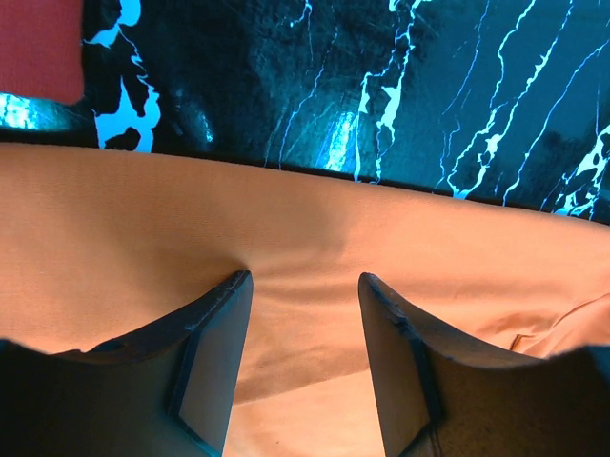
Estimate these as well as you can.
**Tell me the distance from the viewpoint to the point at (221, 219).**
13.2 cm

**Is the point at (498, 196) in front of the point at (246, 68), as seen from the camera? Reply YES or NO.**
NO

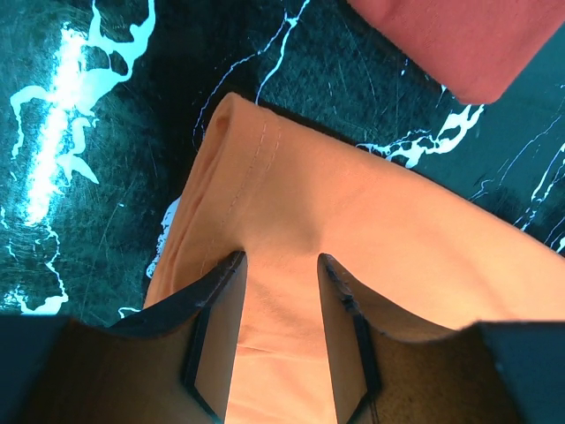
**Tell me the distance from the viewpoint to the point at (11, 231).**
11.5 cm

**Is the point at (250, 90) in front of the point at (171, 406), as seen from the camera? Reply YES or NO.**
NO

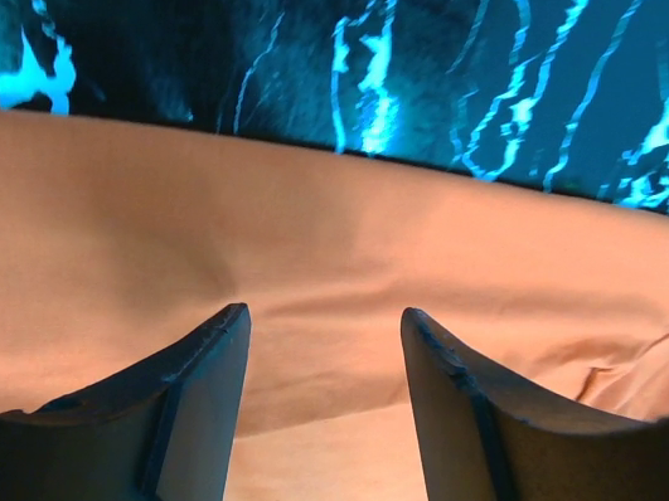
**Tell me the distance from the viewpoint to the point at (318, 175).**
15.5 cm

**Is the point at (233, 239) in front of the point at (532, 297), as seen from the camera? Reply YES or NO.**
YES

